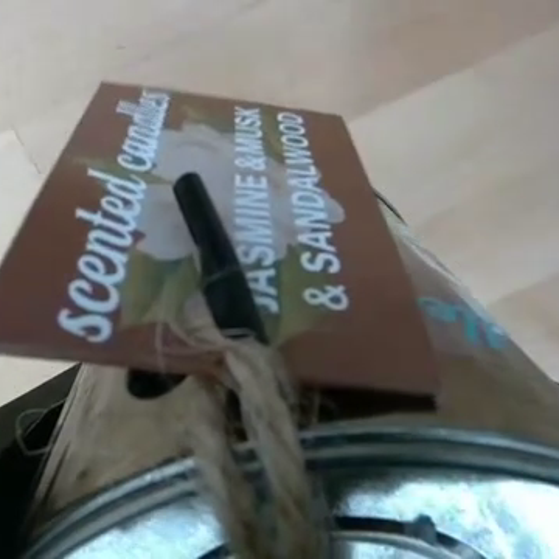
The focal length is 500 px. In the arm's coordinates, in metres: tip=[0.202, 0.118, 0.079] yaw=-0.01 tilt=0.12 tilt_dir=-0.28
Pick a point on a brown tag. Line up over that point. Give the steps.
Brown tag: at (95, 278)
Going straight down, the gripper lands at: (228, 247)
Error right in the picture ~ -0.031 m
Error up in the picture ~ 0.034 m (measured in the arm's xy plane; from this camera angle, the point appears below the landing spot)
Picture right, in the arm's axes = (cos(yaw), sin(yaw)) = (cos(-0.01), sin(-0.01)) = (1.000, -0.010)
Picture up, in the arm's axes = (-sin(yaw), cos(yaw)) = (0.010, 1.000)
Move = error right * picture right + error up * picture up = -0.031 * (1.000, -0.010) + 0.034 * (0.010, 1.000) = (-0.031, 0.034) m
New position = tip + move = (0.202, 0.118) + (-0.031, 0.034) = (0.171, 0.152) m
Length of the move = sqrt((-0.031)**2 + 0.034**2) = 0.046 m
Lined up already (within 0.02 m)? 0.046 >= 0.02, so no
